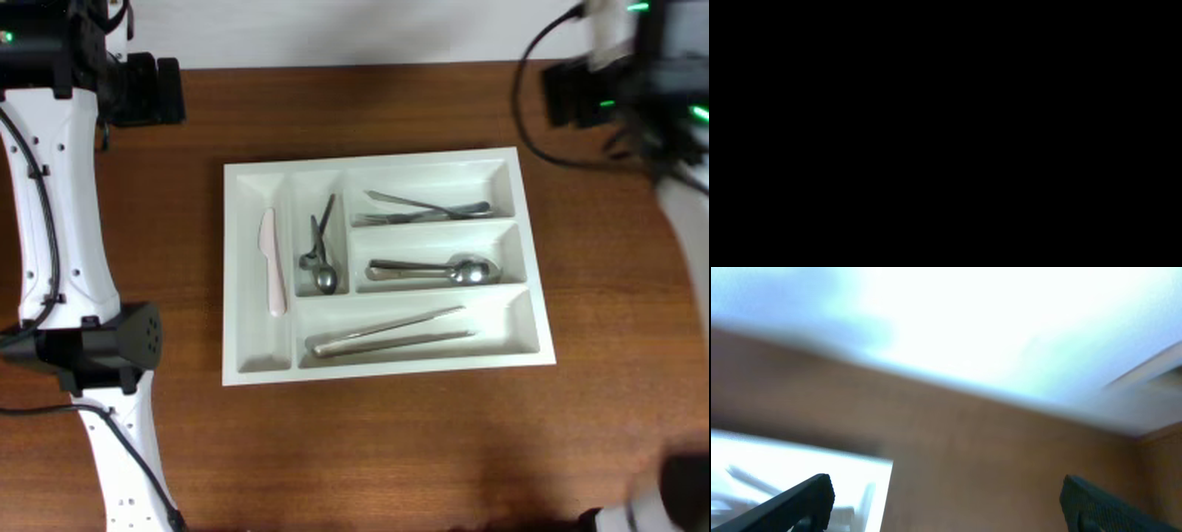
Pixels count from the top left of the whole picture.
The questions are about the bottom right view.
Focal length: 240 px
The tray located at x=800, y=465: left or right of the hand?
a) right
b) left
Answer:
b
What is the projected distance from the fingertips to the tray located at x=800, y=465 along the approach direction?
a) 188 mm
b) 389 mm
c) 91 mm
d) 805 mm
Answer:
a
